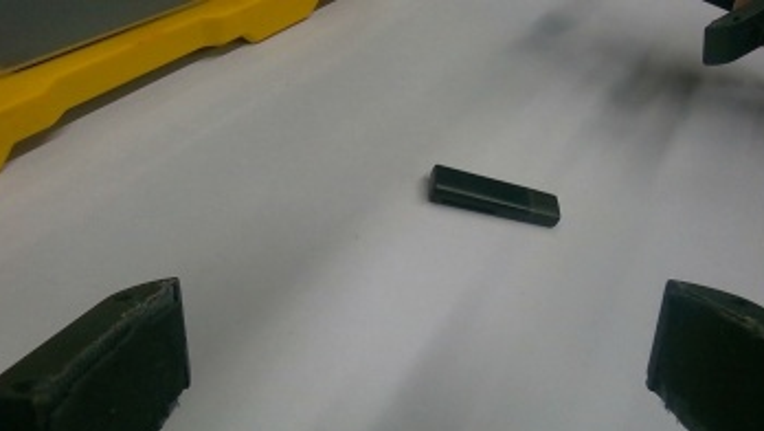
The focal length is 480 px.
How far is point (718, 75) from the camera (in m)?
0.36
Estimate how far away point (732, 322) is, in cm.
7.0
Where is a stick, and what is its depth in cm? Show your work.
Position in the image: (495, 196)
Edges: (429, 182), (559, 211)
Span in pixels = √((559 - 429)² + (211 - 182)²) = 133 px
True span ≈ 6.2 cm
Distance = focal length × true span / span in pixels = 480 × 6.2 / 133 = 22.4 cm
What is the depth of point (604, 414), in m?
0.17
